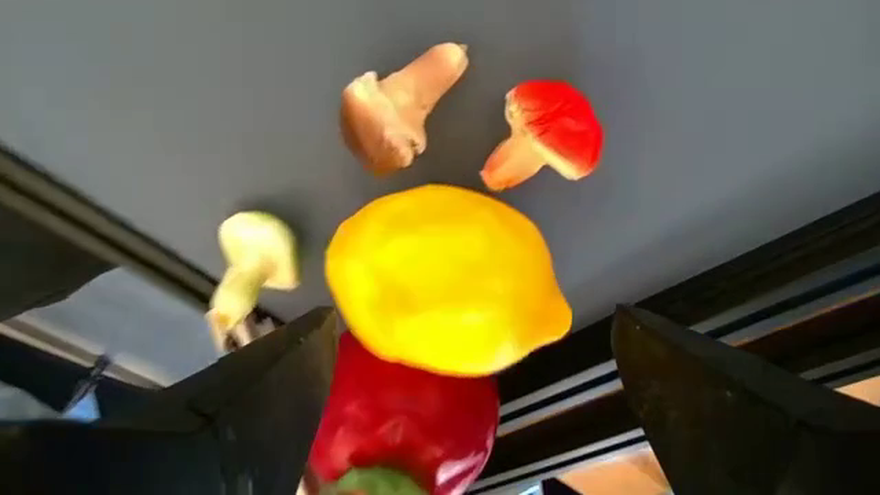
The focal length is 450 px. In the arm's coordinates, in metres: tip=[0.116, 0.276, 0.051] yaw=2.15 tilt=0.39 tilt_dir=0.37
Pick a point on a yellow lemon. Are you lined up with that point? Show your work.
Yellow lemon: pixel (443, 279)
Spot straight below the gripper: (482, 320)
Gap right in the picture ≈ -0.011 m
Gap up in the picture ≈ 0.005 m
Picture right, in the arm's axes = (cos(yaw), sin(yaw)) = (cos(2.15), sin(2.15)) = (-0.547, 0.837)
Picture up, in the arm's axes = (-sin(yaw), cos(yaw)) = (-0.837, -0.547)
Move = gap right × picture right + gap up × picture up = -0.011 × (-0.547, 0.837) + 0.005 × (-0.837, -0.547) = (0.002, -0.012) m
New position = tip + move = (0.116, 0.276) + (0.002, -0.012) = (0.118, 0.264) m
Length of the move = √(0.002² + (-0.012)²) = 0.012 m
Lined up (within 0.02 m)? 0.012 < 0.02, so yes
